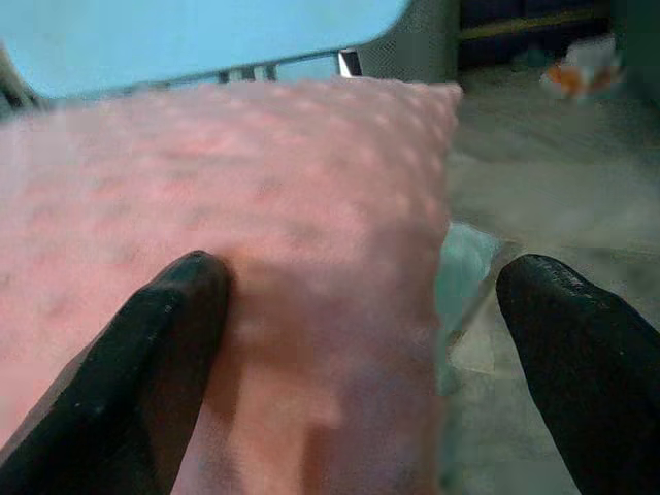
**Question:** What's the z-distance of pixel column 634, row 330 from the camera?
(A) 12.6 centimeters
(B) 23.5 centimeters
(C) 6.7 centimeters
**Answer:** (C) 6.7 centimeters

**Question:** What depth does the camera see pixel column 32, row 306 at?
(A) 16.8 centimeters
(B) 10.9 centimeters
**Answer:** (B) 10.9 centimeters

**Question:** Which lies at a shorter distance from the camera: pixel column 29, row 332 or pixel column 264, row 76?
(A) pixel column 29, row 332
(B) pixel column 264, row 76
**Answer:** (A) pixel column 29, row 332

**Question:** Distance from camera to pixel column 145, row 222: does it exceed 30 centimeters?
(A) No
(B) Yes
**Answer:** (A) No

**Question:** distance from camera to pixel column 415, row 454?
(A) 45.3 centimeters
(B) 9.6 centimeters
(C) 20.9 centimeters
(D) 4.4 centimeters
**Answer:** (B) 9.6 centimeters

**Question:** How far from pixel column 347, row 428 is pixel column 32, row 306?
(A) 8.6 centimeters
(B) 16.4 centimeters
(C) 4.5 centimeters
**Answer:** (A) 8.6 centimeters

